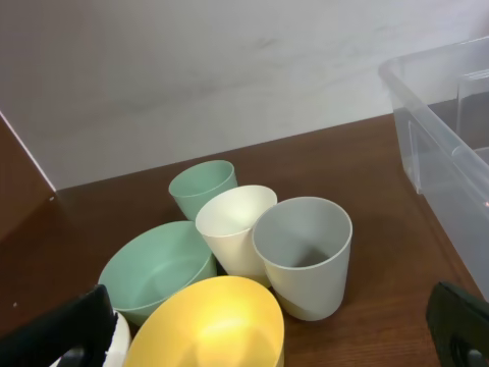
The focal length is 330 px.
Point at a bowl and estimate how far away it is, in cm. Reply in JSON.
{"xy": [215, 326], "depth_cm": 29.0}
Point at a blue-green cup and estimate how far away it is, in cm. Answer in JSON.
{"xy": [208, 178], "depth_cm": 41.0}
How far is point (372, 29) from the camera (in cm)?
52.6
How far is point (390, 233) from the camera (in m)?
0.340
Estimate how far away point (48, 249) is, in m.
0.505
